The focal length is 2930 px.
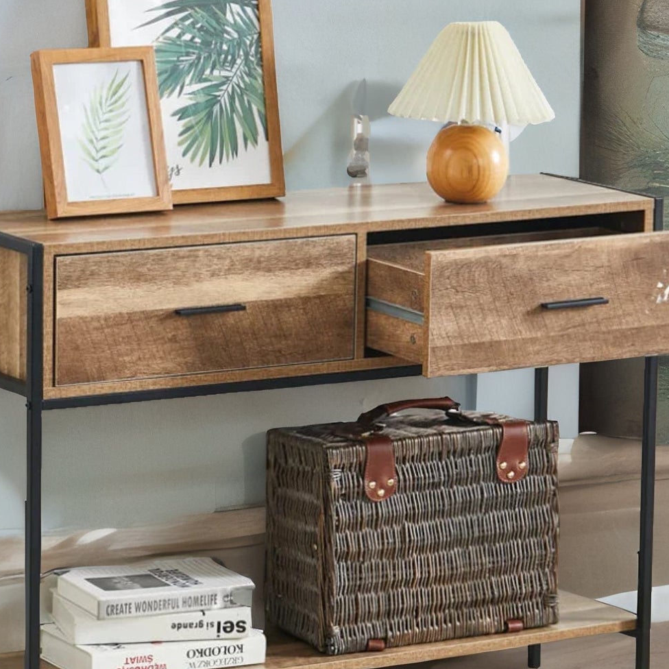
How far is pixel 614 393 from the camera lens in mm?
5661

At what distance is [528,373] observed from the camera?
18.0ft

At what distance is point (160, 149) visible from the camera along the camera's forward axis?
447cm

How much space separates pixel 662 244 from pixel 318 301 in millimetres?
543

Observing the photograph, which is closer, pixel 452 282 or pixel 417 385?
pixel 452 282

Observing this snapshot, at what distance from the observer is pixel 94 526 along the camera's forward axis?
487 centimetres

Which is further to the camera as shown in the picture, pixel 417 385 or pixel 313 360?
pixel 417 385

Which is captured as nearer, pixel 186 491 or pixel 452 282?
pixel 452 282

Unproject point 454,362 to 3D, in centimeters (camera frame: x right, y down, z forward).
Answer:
(17, 4, 420)

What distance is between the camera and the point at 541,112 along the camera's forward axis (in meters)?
4.70

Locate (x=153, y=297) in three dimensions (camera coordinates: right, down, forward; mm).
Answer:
(-257, -53, 4144)

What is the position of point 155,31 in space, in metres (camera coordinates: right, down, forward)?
(-0.28, -0.48, 4.64)

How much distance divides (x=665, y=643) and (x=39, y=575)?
5.80 ft

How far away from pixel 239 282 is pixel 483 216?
50 centimetres

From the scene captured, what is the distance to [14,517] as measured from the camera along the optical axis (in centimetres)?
474

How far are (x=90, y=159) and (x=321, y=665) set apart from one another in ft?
2.85

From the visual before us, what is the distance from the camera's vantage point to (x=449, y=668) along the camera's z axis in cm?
529

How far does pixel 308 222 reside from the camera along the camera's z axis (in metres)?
4.40

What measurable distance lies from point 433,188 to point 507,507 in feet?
1.78

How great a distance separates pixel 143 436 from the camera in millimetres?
4900

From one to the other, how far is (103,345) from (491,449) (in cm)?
91
